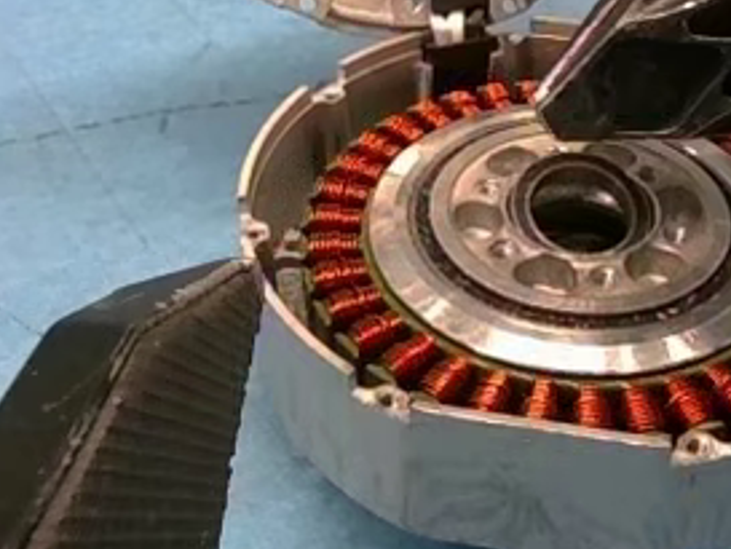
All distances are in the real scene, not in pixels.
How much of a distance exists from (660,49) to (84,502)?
84 mm

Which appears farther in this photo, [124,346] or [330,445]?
[330,445]

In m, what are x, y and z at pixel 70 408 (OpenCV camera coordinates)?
(-0.020, 0.009, 0.076)

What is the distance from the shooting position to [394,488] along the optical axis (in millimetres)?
127

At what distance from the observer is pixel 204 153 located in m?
0.20

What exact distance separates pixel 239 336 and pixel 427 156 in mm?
60

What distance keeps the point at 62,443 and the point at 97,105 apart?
6.10 inches

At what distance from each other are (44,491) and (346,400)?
0.06 m

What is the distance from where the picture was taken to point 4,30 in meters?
0.24

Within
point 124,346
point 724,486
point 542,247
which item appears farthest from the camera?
point 542,247

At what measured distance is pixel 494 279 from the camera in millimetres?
137

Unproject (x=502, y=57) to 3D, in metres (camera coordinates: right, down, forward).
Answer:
(0.023, -0.037, 0.175)

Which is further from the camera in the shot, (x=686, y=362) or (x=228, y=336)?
(x=686, y=362)

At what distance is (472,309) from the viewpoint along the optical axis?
0.13 metres

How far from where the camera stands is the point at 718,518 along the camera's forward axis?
0.12 m

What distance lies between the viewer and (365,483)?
0.13 m

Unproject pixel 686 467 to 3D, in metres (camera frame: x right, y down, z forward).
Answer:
(0.035, 0.021, 0.113)

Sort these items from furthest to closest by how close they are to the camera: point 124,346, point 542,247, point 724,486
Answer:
point 542,247
point 724,486
point 124,346

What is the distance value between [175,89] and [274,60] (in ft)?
0.07

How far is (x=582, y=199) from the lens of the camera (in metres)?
0.15

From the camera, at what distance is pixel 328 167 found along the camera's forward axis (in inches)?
6.40

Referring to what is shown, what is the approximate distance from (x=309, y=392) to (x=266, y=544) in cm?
2.4
